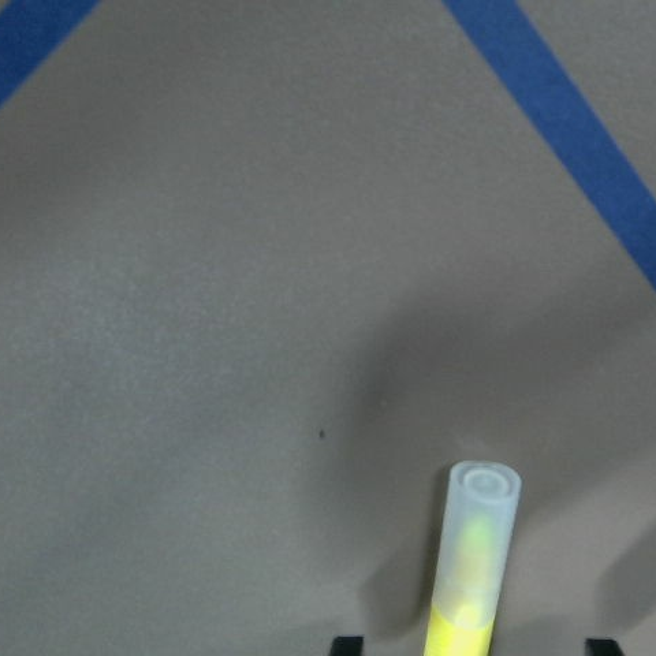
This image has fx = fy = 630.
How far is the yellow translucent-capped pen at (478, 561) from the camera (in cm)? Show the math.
Physical size ≈ 1.6 cm
Edge pixels: (438, 556), (506, 565)
Size in pixels = sqrt((506 - 438)^2 + (565 - 556)^2) = 69 px
Distance = focal length * physical size / size in pixels = 630 * 1.6 / 69 = 14.6 cm
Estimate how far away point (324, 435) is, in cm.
14.3
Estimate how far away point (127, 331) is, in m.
0.13
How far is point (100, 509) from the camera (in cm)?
14.9
